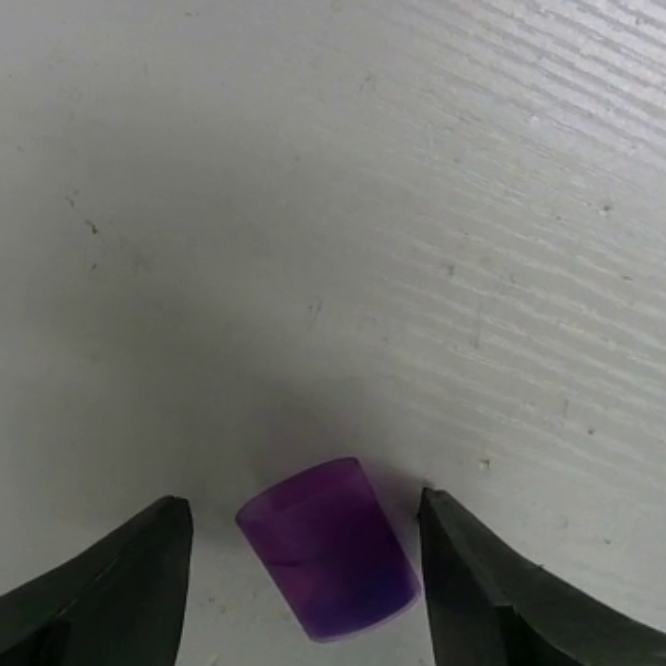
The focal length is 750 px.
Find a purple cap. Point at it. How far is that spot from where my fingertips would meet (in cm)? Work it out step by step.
Where the fingertips would meet: at (304, 510), depth ≈ 14.9 cm
Purple cap: at (317, 529), depth ≈ 14.3 cm
Ahead = object depth - fingertip depth = 14.3 - 14.9 = -0.6 cm
Right of the fingertips ≈ 0.3 cm
Down from the fingertips ≈ 0.3 cm
Distance = √(ahead² + right² + down²) = √((-0.6)² + 0.3² + 0.3²) = 0.7 cm
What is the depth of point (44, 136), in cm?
13.3
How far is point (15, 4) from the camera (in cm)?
12.6
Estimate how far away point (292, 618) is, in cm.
16.4
